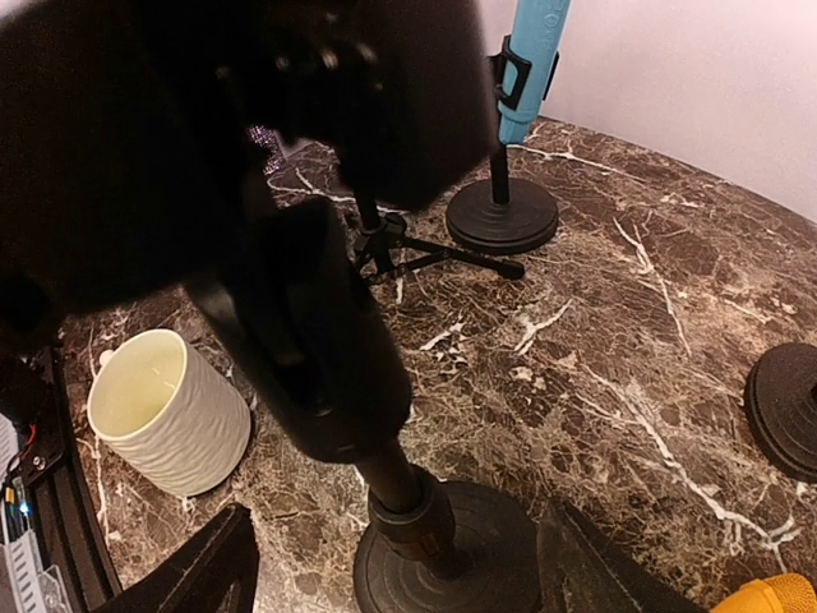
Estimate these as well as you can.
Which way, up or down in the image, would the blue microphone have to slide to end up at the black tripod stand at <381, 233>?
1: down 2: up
1
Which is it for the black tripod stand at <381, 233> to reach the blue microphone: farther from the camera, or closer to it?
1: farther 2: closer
2
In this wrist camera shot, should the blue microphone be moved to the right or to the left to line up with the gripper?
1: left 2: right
1
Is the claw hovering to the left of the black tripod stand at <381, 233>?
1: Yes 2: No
2
